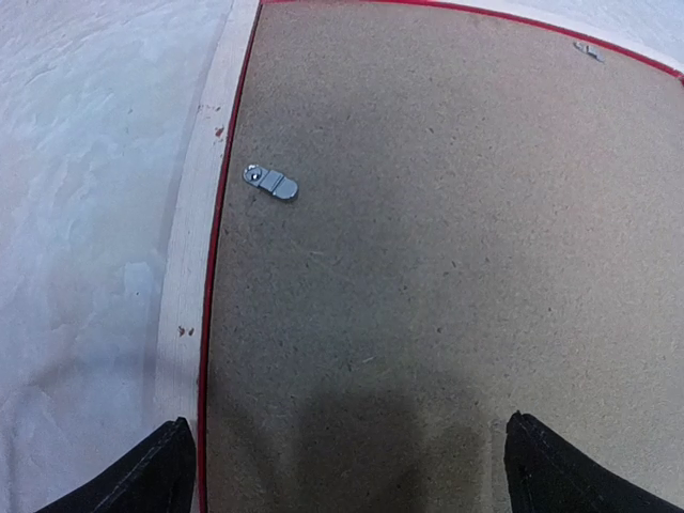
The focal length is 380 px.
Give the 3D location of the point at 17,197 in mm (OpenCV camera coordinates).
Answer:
(-170, -31, 144)

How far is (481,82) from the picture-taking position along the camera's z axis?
0.15 meters

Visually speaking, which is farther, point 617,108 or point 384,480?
point 617,108

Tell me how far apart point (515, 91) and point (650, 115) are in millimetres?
101

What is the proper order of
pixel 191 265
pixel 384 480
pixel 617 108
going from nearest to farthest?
pixel 384 480
pixel 191 265
pixel 617 108

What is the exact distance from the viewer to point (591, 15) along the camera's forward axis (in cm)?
22.0

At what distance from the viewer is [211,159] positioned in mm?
140

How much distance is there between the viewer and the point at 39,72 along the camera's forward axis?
176mm

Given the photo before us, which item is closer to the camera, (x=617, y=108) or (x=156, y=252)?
(x=156, y=252)

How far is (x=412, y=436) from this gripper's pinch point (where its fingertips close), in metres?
0.03

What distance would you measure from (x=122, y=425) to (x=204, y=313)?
57 millimetres

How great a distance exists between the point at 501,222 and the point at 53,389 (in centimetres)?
18.9

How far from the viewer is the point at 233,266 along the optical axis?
126mm

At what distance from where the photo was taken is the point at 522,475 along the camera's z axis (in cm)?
8.1

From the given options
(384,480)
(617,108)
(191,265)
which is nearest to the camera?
(384,480)

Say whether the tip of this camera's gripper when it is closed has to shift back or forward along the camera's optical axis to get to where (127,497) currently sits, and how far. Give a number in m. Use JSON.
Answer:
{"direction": "back", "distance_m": 0.035}

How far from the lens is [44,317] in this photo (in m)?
0.12

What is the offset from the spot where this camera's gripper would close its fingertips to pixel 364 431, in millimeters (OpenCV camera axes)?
(6, 4, 15)

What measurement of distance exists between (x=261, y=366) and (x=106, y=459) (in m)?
0.08

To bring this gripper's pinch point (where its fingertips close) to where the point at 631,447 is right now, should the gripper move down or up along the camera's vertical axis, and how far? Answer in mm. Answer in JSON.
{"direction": "down", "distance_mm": 22}

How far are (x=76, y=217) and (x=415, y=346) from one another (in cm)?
15.3

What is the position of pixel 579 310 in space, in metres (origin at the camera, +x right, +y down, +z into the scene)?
(0.087, 0.020, 0.120)

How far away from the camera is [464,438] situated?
0.353 feet

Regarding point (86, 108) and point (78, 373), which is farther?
point (86, 108)

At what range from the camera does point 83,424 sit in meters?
0.11

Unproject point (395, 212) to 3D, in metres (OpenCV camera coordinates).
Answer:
(0.019, -0.016, 0.133)

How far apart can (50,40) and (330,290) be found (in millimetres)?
283
